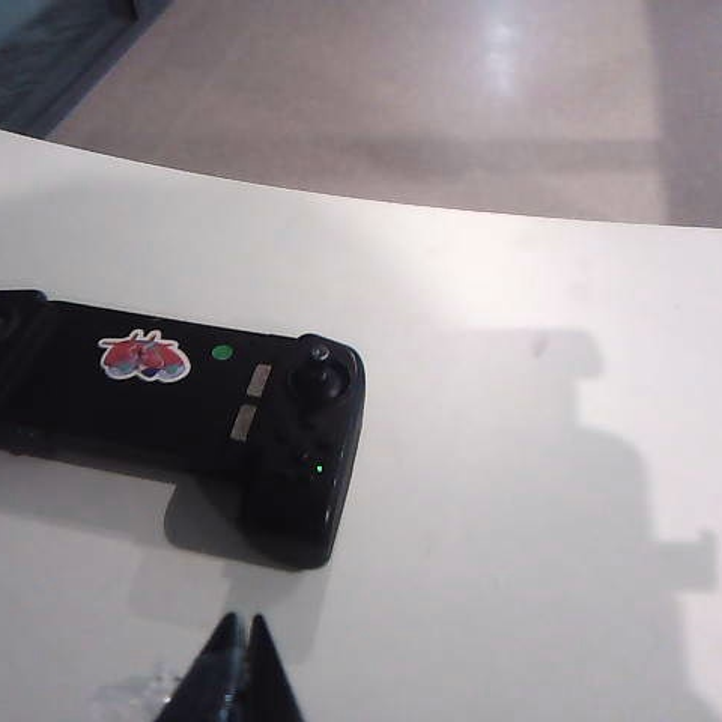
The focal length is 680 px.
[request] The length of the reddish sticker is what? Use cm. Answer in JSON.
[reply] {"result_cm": 4.2}
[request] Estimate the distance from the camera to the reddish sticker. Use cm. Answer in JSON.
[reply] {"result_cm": 34.2}
